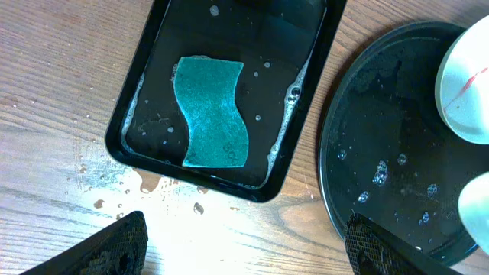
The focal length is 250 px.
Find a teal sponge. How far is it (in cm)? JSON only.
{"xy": [212, 112], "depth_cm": 28.0}
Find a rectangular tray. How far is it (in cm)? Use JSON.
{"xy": [124, 125], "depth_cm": 26.0}
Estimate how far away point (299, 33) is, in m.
0.30
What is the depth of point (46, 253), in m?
0.26
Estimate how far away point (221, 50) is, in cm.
28.2
